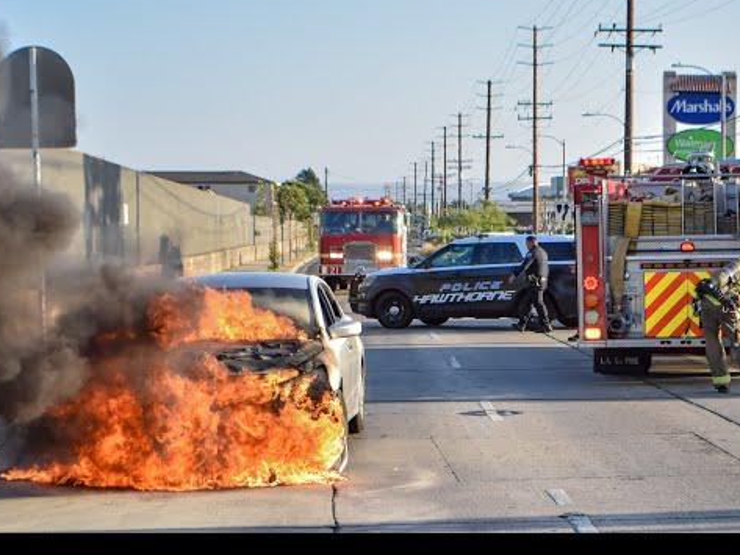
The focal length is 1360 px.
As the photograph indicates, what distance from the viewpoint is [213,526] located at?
29.0 feet

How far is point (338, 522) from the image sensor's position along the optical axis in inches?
352

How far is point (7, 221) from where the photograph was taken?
9.60 metres

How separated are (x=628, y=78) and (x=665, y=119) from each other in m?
5.77

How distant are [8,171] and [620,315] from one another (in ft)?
31.0

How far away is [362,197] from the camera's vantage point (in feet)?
143

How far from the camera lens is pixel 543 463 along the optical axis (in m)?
11.3

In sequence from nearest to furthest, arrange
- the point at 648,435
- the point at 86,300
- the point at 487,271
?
the point at 86,300 < the point at 648,435 < the point at 487,271

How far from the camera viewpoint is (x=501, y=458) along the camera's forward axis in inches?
456

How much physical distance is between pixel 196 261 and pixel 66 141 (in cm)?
3249

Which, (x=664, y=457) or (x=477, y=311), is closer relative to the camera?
(x=664, y=457)

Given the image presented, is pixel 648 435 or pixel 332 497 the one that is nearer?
pixel 332 497

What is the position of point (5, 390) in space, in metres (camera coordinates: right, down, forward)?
(-2.68, 0.83, 10.00)

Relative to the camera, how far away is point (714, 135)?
46.0 meters

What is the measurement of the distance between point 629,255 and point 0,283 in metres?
9.64

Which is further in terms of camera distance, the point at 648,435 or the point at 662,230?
the point at 662,230

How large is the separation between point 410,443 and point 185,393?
10.0ft

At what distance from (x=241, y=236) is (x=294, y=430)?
2324 inches

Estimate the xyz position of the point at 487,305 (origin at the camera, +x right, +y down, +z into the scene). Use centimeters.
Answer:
(223, 54, 2598)

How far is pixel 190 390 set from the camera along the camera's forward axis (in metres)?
10.1

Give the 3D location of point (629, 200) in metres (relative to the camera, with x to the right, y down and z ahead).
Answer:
(3.34, -0.99, 17.54)

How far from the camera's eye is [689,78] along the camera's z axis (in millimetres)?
46939

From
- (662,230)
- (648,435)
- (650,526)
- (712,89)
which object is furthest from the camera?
(712,89)
